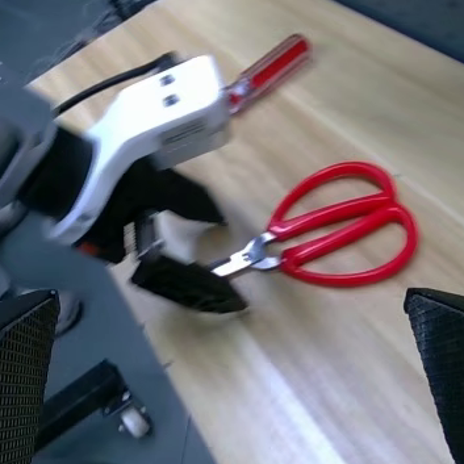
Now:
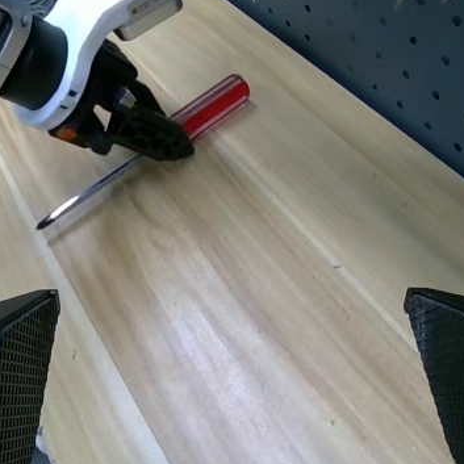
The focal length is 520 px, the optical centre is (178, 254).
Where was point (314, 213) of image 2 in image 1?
[376, 138]
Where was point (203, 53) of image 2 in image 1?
[265, 23]
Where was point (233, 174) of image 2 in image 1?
[298, 116]
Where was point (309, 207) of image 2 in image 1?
[371, 133]
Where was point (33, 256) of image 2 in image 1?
hidden
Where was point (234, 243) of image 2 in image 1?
[303, 171]
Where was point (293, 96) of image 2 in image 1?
[351, 46]
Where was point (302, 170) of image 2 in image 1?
[363, 104]
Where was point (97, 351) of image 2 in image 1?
hidden
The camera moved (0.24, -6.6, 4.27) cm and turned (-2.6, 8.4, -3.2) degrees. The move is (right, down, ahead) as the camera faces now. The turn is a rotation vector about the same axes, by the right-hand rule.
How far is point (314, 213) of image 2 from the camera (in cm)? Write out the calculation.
In image 1: (376, 138)
Lens distortion: small
Corrected for the turn = (376, 138) rotated by (2.6, -8.4, 3.2) degrees = (301, 127)
Shift in y = 127 − 213 = -86 px
Pixels from centre = 127 − 254 = -127 px
Depth = (focal length × move down − pixels from centre × move ahead) ÷ shift = (520 × (-6.6) − (-127) × 4.27) ÷ (-86) = (-3432 − (-542.29)) ÷ (-86) = -2889.71 ÷ (-86) = 33.6 cm
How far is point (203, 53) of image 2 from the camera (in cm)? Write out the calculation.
In image 1: (265, 23)
Lens distortion: small
Corrected for the turn = (265, 23) rotated by (2.6, -8.4, 3.2) degrees = (202, 1)
Shift in y = 1 − 53 = -52 px
Pixels from centre = 1 − 254 = -253 px
Depth = (focal length × move down − pixels from centre × move ahead) ÷ shift = (520 × (-6.6) − (-253) × 4.27) ÷ (-52) = (-3432 − (-1080.31)) ÷ (-52) = -2351.69 ÷ (-52) = 45.2 cm
